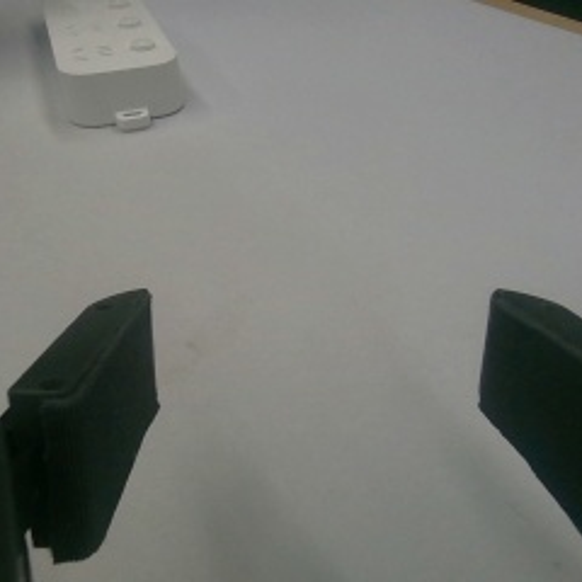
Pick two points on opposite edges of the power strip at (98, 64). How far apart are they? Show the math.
Actual span ≈ 6.8 cm
Edges: (54, 64), (178, 64)
Span in the image = 178 − 54 = 124 px
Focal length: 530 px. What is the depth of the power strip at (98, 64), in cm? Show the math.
Depth = focal length × actual span / span in the image = 530 × 6.8 / 124 = 29.1 cm
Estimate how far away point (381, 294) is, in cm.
20.7
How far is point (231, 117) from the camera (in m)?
0.314
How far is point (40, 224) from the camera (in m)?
0.237
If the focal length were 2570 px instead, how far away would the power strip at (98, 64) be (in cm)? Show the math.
Depth = focal length × actual span / span in the image = 2570 × 6.8 / 124 = 140.9 cm
